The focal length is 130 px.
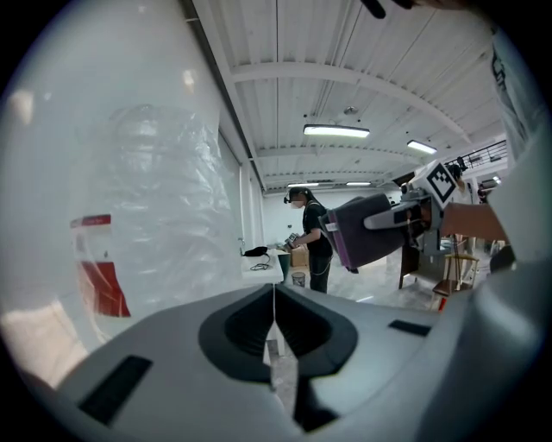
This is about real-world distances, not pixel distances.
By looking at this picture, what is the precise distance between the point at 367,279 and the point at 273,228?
280.9 centimetres

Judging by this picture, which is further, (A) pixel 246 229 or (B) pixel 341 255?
(A) pixel 246 229

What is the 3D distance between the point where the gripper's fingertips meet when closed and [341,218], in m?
0.169

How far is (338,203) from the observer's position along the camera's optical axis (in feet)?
13.223

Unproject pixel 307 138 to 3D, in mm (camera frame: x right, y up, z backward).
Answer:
(664, 1675, -2368)

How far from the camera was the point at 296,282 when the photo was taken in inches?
77.81

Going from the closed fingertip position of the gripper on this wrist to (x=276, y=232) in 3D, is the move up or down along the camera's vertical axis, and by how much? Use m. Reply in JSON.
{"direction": "down", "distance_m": 0.335}

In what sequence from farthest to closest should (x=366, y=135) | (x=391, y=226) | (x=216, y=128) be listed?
(x=366, y=135), (x=216, y=128), (x=391, y=226)

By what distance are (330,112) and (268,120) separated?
101.9cm

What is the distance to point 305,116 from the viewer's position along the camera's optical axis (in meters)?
1.739

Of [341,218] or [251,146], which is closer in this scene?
[341,218]

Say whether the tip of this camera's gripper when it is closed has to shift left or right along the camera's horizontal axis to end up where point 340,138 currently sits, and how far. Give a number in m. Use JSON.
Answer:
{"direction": "right", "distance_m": 1.388}

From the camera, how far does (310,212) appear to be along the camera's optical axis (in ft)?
4.283

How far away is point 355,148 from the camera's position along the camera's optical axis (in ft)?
8.843

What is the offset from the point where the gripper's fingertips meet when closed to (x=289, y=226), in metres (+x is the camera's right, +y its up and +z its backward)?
(0.438, -0.148, -3.909)

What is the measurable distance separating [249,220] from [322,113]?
2.328m

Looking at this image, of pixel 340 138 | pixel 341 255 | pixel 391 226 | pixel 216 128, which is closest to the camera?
pixel 391 226

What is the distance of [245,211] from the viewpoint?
8.473 ft

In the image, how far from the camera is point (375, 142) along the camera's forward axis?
7.759ft

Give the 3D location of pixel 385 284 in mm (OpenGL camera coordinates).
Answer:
(1879, -1100, -1691)

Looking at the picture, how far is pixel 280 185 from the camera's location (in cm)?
397.8

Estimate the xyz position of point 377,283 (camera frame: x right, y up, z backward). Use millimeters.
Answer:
(1774, -1102, -1779)

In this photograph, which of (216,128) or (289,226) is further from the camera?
(289,226)

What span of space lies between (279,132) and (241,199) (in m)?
1.491

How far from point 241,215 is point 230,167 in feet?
3.057

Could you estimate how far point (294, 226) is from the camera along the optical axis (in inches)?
158.33

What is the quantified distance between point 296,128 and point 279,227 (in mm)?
2742
